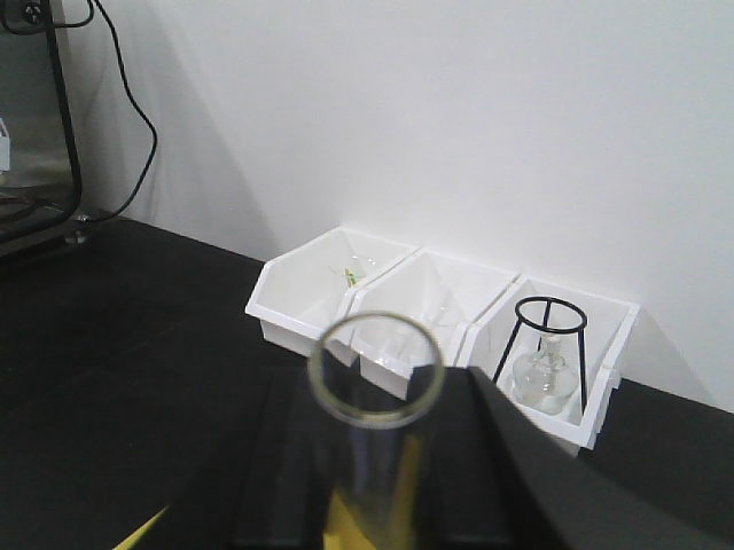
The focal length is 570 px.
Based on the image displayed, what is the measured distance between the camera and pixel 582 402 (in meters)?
0.676

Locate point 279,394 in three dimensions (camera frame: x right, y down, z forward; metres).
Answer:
(-0.016, 0.025, 0.105)

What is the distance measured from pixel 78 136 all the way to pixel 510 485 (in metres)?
1.173

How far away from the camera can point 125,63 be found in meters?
1.110

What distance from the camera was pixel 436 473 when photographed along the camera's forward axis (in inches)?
3.37

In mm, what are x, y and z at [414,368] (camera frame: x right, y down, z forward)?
(9, 20, 100)

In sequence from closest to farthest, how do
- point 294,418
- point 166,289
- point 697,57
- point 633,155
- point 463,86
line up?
point 294,418 → point 697,57 → point 633,155 → point 463,86 → point 166,289

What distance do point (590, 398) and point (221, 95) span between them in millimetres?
768

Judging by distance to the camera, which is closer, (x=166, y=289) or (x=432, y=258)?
(x=432, y=258)

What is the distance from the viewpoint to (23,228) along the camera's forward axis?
3.491 feet

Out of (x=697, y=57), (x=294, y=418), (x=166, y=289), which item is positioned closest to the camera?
(x=294, y=418)

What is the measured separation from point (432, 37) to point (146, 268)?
654 millimetres

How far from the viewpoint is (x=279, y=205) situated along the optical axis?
101.7 cm

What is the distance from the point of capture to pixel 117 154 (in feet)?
3.994

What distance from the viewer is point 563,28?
2.200 feet

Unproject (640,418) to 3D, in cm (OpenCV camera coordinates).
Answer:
(33.4, 19.7, 69.8)

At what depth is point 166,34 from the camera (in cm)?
102.4

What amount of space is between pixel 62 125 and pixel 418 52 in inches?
27.02

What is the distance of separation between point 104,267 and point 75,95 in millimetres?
325

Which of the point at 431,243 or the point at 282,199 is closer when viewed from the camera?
the point at 431,243

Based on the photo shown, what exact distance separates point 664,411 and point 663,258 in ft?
0.628

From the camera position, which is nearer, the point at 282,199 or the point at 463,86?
the point at 463,86

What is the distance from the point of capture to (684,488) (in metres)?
0.599
